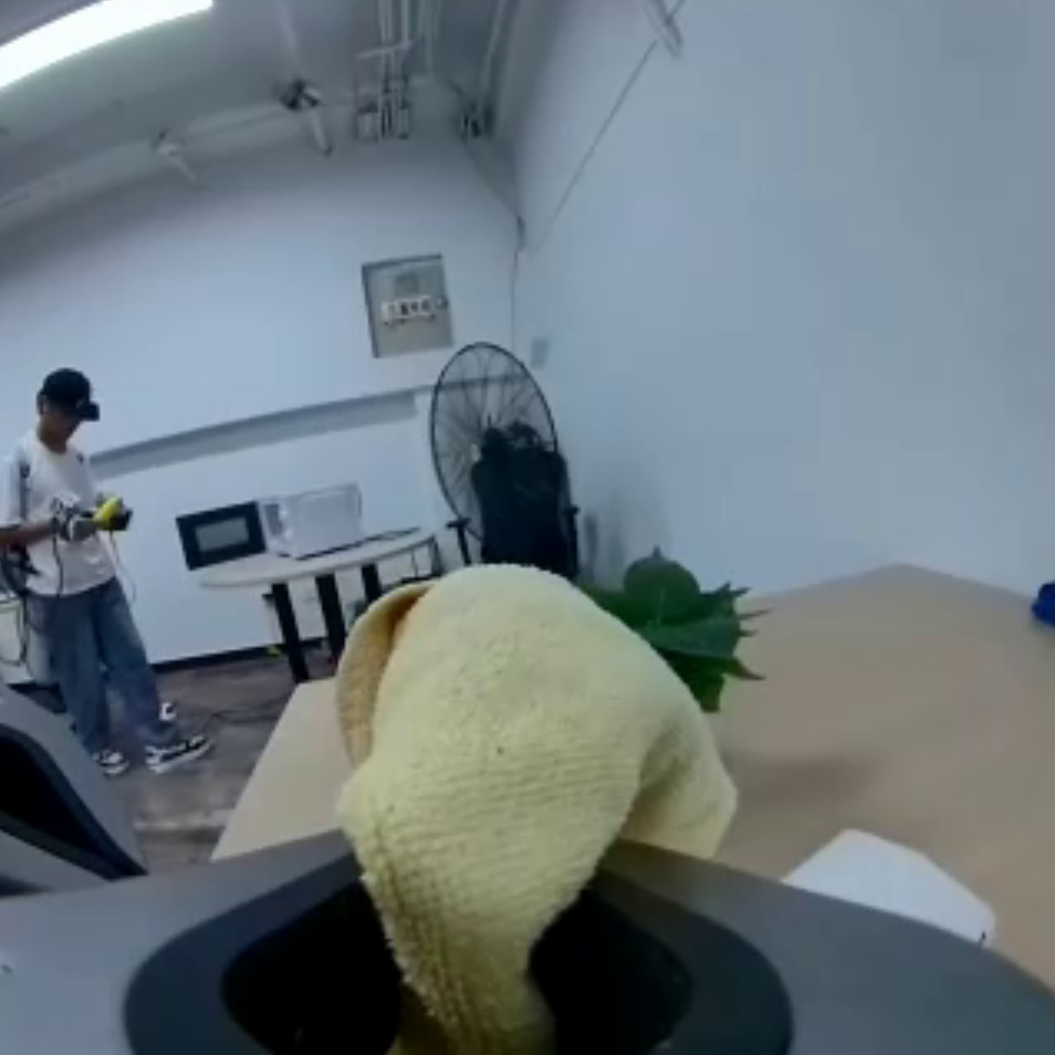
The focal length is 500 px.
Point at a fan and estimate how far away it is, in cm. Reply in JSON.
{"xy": [535, 512], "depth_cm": 241.3}
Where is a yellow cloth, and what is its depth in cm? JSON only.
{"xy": [515, 731], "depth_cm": 7.1}
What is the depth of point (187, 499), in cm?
276.4
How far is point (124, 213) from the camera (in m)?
2.298
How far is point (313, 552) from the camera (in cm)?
186.3
